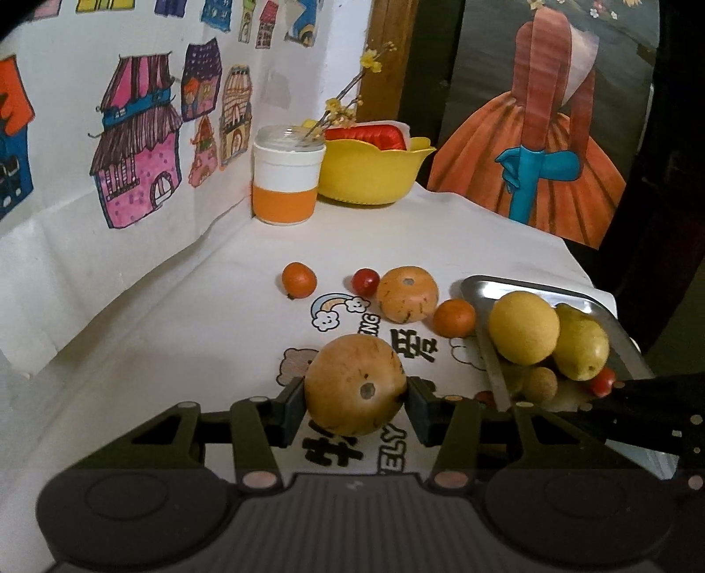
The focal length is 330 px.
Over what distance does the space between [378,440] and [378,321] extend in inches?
4.13

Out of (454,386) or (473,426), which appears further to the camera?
(454,386)

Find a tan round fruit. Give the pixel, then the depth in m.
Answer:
(355,385), 0.135 m

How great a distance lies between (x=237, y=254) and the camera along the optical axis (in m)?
0.300

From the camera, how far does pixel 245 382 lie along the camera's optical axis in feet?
0.615

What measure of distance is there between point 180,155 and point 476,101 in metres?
0.714

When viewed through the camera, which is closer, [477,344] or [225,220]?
[477,344]

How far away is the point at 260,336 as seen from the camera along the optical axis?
22.1cm

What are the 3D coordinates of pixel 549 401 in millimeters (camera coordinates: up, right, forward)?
(-71, 144, 204)

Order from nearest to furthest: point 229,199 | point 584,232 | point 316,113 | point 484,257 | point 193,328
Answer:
point 193,328 < point 229,199 < point 484,257 < point 316,113 < point 584,232

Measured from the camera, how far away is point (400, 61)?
448 mm

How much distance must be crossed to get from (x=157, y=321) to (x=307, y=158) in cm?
22.3

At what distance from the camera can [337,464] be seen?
15.6cm

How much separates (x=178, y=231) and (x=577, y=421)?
0.282m

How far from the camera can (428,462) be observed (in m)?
0.162

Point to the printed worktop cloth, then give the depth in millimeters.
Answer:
(198, 317), 223 millimeters

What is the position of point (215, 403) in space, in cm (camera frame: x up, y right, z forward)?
(-5.6, -8.0, 17.1)

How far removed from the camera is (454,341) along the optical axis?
24.9 cm

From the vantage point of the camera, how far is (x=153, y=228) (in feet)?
0.630
